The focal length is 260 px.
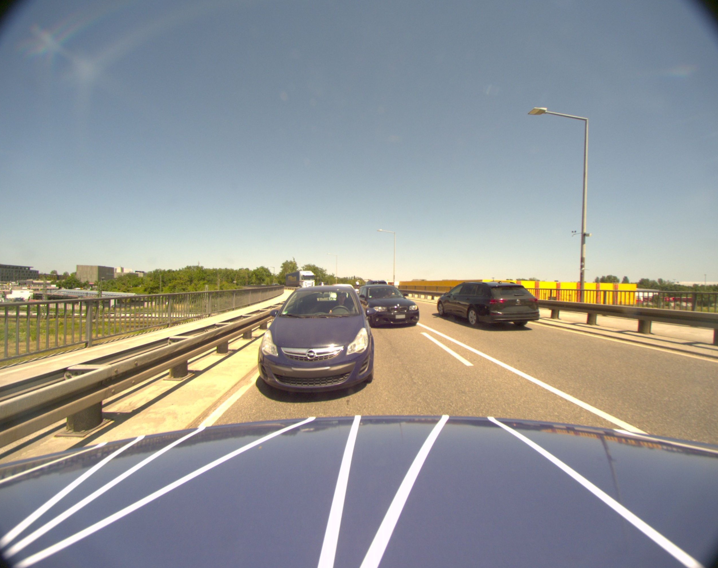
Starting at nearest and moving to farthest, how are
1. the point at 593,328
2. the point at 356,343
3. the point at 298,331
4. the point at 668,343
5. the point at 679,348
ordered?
the point at 356,343
the point at 298,331
the point at 679,348
the point at 668,343
the point at 593,328

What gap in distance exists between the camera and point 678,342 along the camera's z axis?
20.1 ft

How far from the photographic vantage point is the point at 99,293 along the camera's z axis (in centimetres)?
5540

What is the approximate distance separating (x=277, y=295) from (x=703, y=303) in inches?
931

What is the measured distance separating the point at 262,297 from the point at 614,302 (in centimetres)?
1783

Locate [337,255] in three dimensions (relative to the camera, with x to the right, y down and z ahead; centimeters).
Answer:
(-529, -695, 6497)

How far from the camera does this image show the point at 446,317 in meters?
10.3

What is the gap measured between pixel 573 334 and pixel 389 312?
17.4 feet

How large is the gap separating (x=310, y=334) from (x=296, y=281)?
2166 inches

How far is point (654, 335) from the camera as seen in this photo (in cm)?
695

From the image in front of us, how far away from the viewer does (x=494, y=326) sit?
7.19 metres

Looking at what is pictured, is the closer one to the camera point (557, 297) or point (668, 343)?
point (668, 343)

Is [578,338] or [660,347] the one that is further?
[578,338]

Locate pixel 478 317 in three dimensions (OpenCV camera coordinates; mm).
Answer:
(3660, 1029, 7979)

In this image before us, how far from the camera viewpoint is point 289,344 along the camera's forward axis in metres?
3.45

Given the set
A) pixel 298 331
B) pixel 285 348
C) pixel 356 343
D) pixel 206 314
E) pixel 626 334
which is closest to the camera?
pixel 285 348

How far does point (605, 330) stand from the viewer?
7.76 meters

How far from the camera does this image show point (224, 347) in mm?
4563

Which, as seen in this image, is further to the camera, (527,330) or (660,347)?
(527,330)

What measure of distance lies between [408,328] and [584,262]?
8668mm

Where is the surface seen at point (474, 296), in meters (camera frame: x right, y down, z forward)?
(3.83, 0.41, 8.63)

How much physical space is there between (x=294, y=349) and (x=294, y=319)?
92.1 inches

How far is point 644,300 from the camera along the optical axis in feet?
28.8
